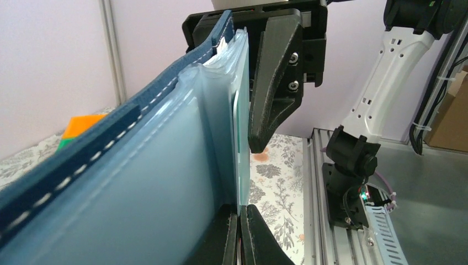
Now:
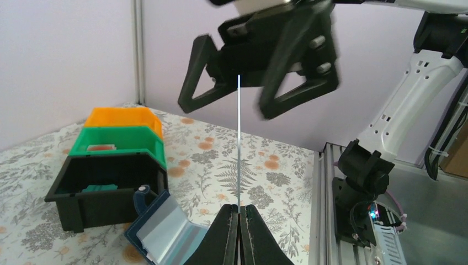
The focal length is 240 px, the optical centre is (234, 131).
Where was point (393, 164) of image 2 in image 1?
[379, 145]
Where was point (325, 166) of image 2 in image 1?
[314, 152]
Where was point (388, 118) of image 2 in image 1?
[369, 102]
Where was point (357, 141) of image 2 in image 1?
[341, 127]
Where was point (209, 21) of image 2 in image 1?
[183, 15]
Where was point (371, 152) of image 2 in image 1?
[357, 137]
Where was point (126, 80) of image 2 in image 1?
[104, 84]
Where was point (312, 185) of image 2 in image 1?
[303, 173]
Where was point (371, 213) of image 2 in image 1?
[362, 195]
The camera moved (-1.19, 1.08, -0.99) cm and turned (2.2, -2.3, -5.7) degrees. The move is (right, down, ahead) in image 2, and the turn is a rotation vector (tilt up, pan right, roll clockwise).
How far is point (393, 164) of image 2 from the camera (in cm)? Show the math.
Same point in image 1: (379, 145)
Lens distortion: small
With the camera's turn undone = (379, 145) rotated by (-2.2, 2.3, 5.7) degrees = (390, 170)
Disparity in y = 170 - 164 = 6 px, too small to triangulate
Estimated depth ~ 43.4 cm
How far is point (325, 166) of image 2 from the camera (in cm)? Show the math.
Same point in image 1: (314, 152)
Lens distortion: small
With the camera's turn undone = (314, 152) rotated by (-2.2, 2.3, 5.7) degrees = (322, 170)
Disparity in y = 170 - 166 = 4 px, too small to triangulate
Estimated depth ~ 67.9 cm
